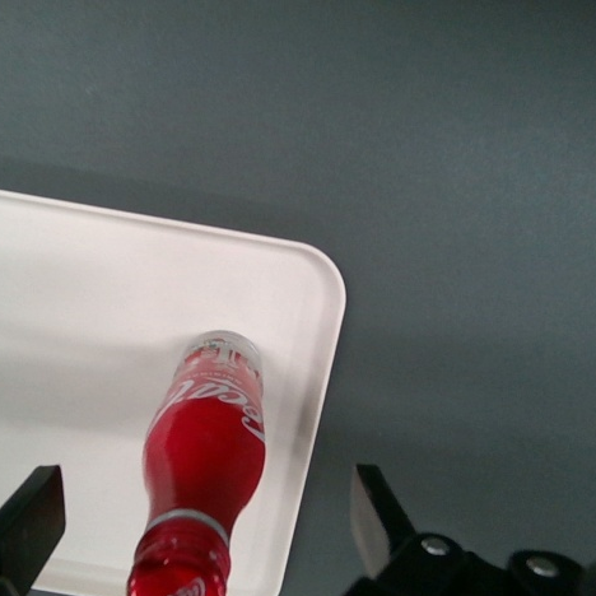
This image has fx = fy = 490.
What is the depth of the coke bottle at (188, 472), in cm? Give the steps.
Physical size ≈ 4.4 cm
Opposite edges: (143, 467), (260, 481)
Size in pixels = √((260 - 143)² + (481 - 467)²) = 118 px
Distance = focal length × physical size / size in pixels = 490 × 4.4 / 118 = 18.3 cm
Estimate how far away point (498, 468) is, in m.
0.327
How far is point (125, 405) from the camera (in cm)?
31.7
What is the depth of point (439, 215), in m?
0.293
